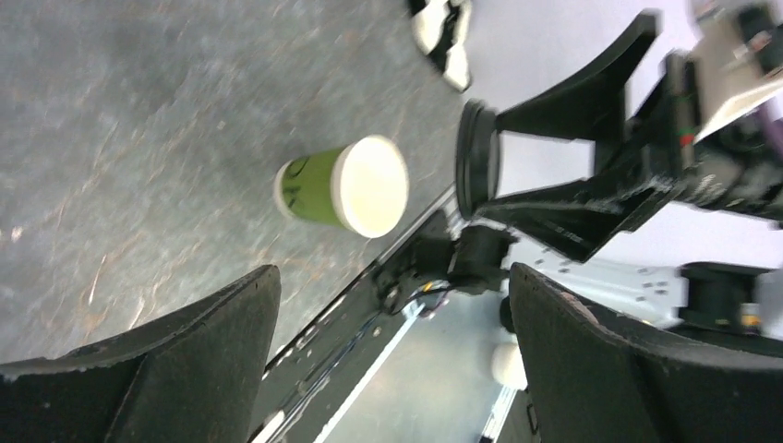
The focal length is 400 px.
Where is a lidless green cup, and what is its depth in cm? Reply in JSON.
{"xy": [341, 186], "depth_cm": 32.4}
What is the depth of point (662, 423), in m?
0.063
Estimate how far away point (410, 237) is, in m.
0.587
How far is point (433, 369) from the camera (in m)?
0.654
